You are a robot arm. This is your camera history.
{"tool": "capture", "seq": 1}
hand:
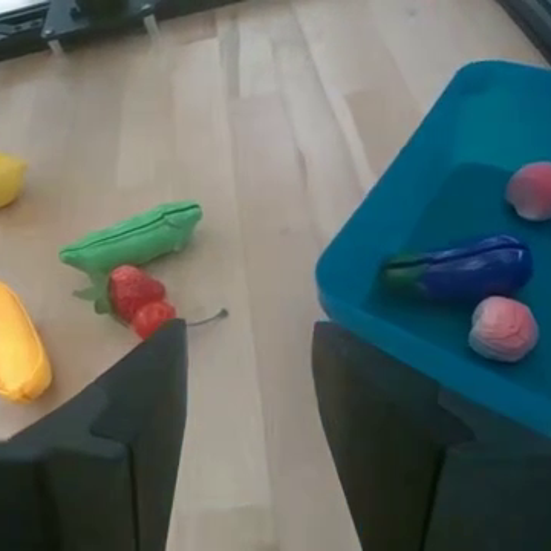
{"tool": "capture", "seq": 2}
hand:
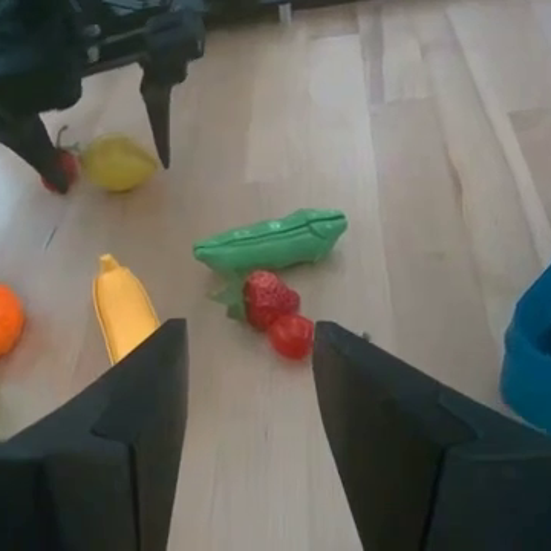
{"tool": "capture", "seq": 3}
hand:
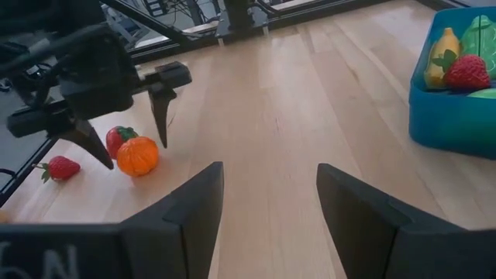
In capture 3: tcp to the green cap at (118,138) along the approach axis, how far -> Still 221 mm.
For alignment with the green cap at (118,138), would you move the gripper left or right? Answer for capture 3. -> It's left for the green cap at (118,138).
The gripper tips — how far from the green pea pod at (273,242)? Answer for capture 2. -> 198 mm away.
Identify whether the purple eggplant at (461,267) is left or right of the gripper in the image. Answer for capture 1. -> right
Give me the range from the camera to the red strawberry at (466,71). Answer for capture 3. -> 241 mm from the camera.
